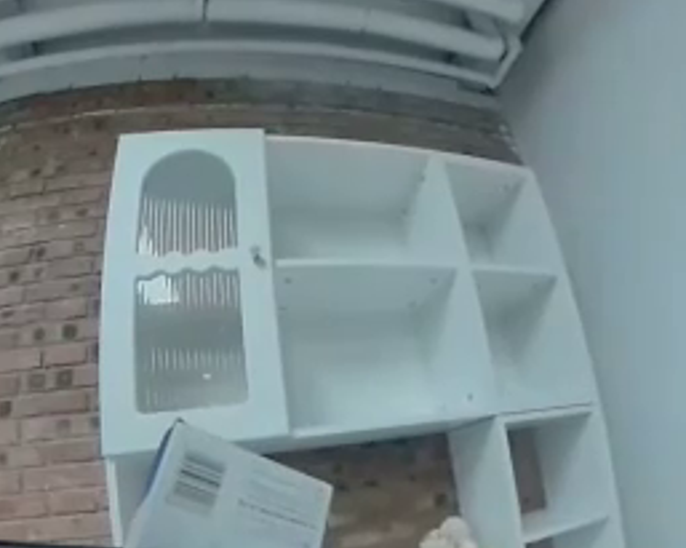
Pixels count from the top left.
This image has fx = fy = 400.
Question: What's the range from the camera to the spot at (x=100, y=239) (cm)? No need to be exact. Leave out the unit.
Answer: 108

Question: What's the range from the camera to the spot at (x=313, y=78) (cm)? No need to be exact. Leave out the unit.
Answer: 158

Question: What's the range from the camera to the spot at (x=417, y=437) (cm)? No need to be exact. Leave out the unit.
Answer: 99

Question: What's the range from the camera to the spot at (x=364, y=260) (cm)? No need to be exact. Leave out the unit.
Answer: 84

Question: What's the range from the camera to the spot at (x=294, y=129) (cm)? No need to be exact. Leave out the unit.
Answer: 142

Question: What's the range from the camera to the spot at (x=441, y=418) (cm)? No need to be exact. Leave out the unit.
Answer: 71

